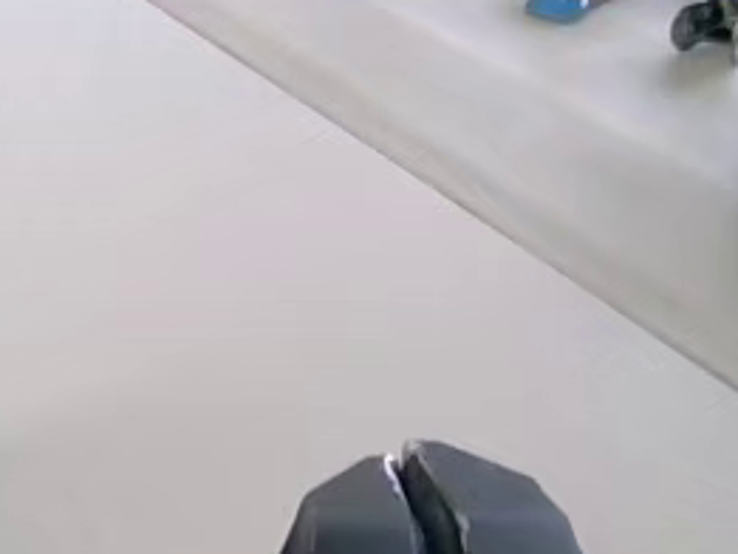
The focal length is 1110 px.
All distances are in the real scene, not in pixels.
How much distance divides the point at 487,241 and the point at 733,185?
0.067 meters

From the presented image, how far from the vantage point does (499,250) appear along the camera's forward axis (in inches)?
10.70

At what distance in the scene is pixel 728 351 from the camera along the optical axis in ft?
0.758

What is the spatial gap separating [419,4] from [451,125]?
10.3 centimetres

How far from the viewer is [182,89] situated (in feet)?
1.215

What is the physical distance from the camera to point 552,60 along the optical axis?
366 mm

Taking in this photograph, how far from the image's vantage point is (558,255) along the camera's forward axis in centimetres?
26.7

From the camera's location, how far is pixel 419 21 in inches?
15.94

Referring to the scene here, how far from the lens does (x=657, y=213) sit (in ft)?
0.924

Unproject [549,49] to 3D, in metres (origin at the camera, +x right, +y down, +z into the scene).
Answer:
(0.058, -0.073, 0.374)

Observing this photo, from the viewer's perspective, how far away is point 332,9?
421mm

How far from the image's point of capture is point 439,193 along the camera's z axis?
0.298m

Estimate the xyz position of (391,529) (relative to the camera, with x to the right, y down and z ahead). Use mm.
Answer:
(1, 17, 75)

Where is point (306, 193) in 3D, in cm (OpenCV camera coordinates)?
(-1.7, -2.2, 30.2)

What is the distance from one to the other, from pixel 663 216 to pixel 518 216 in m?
0.035
